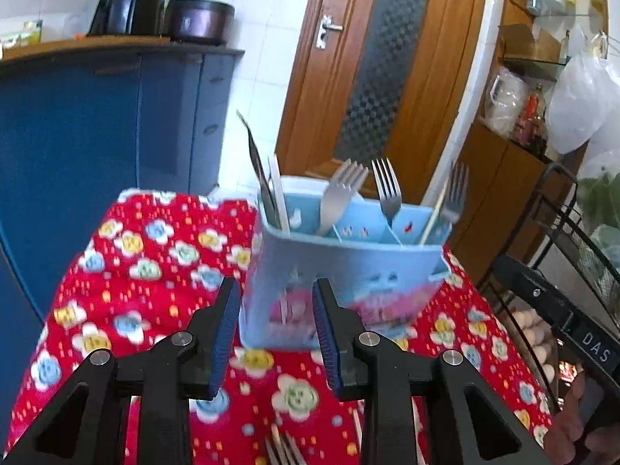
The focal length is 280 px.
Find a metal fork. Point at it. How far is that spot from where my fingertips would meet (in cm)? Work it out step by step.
Where the fingertips would meet: at (278, 286), depth ≈ 13.1 cm
Metal fork: at (388, 188), depth ≈ 24.1 cm
Ahead = object depth - fingertip depth = 24.1 - 13.1 = 11.0 cm
Right of the fingertips ≈ 10.0 cm
Down from the fingertips ≈ -5.8 cm
Straight-line distance = √(ahead² + right² + down²) = √(11.0² + 10.0² + (-5.8)²) = 16.0 cm
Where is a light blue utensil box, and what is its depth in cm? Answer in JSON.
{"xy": [375, 267], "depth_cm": 19.2}
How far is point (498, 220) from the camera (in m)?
0.786
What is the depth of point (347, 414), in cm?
18.9
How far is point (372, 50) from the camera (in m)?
1.115
